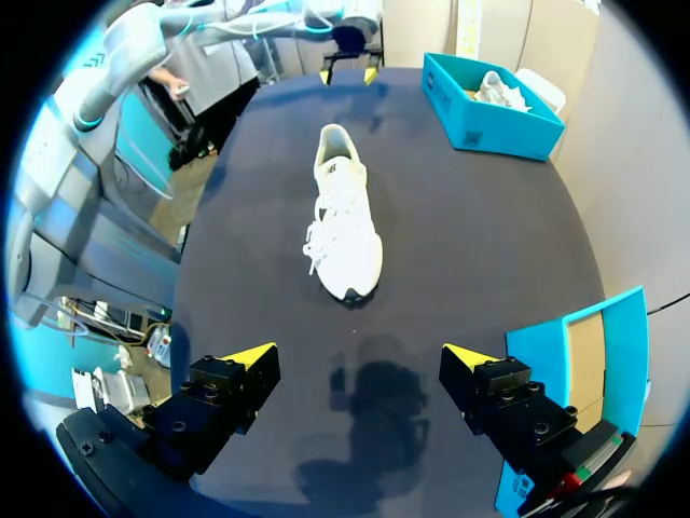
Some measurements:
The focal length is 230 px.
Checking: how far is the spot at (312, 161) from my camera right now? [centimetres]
about 46.4 centimetres

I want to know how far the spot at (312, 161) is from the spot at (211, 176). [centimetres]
about 30.3 centimetres

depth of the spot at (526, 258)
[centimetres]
about 34.3 centimetres

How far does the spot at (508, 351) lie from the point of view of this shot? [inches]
about 11.3 inches

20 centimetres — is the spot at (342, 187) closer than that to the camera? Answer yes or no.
no

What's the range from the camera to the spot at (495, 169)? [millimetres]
about 421 millimetres

